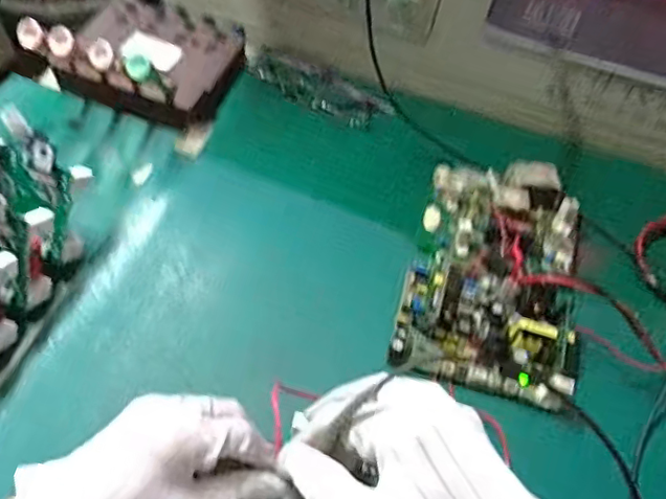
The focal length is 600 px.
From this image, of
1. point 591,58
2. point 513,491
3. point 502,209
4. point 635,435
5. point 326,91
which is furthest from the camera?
point 326,91

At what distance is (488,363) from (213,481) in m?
0.207

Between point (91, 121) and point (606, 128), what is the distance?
17.96 inches

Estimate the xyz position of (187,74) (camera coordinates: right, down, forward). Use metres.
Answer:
(-0.130, -0.153, 0.545)

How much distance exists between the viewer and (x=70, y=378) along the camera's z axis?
0.385m

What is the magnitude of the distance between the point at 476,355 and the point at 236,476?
0.624ft

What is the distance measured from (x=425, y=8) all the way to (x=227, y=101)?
0.190 m

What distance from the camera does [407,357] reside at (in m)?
0.421

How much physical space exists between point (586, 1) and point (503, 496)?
0.410 m

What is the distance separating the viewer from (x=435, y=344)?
42.4 cm

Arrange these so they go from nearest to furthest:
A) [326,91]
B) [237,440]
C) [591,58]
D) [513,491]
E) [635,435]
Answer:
[513,491]
[237,440]
[635,435]
[591,58]
[326,91]

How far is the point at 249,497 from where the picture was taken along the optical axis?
1.063 ft

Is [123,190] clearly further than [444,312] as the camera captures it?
Yes

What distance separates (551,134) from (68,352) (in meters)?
0.447

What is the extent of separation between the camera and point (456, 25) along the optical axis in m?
0.537

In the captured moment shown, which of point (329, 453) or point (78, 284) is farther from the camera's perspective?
point (78, 284)

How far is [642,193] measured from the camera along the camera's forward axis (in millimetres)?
552

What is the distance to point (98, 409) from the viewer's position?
0.375 m

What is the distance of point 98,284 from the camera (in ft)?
1.431

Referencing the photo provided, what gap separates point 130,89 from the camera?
526 millimetres

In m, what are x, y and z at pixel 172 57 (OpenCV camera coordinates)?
(-0.149, -0.175, 0.568)

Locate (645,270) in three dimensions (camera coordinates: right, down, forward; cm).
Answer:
(24.5, 1.9, 48.0)

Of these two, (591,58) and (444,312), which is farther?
(591,58)
